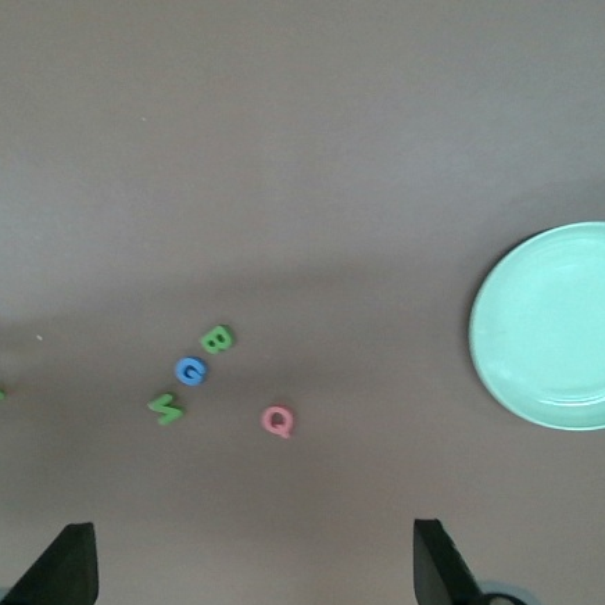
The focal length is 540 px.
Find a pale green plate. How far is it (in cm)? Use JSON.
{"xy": [587, 325], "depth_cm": 51.7}
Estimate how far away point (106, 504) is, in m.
0.672
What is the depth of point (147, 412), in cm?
63.3
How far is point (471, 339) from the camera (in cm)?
51.6
